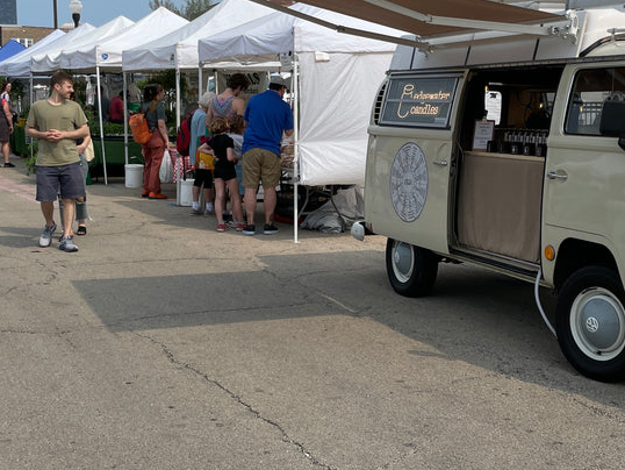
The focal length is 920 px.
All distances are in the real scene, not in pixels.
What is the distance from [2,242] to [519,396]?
774 centimetres

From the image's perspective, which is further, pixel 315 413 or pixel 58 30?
pixel 58 30

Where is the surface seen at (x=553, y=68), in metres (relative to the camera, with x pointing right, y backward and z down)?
(1.73, -6.39, -1.20)

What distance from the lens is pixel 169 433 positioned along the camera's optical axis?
199 inches

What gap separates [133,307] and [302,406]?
9.68 feet

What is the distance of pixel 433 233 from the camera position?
735 cm

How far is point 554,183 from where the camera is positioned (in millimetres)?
5829

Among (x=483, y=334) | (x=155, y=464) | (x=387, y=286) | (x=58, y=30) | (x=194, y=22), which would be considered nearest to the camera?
(x=155, y=464)

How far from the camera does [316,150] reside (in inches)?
444

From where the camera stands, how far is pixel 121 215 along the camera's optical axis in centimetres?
1359

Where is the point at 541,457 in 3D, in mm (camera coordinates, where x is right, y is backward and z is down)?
(1123, -4499, 1087)

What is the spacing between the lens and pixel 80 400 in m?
5.64

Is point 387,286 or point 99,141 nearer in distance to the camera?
point 387,286

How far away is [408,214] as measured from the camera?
303 inches

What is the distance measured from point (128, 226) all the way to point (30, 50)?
15036mm

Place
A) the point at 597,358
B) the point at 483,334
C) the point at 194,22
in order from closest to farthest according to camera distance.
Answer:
the point at 597,358 < the point at 483,334 < the point at 194,22

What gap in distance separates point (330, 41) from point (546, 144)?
5.66m

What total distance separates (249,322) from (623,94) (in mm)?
3437

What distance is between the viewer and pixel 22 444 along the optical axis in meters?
4.99

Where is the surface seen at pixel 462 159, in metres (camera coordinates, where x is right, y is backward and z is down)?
(1.19, -7.20, -0.59)

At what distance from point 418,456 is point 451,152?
309cm

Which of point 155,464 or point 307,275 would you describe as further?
point 307,275

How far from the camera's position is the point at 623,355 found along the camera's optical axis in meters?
5.38
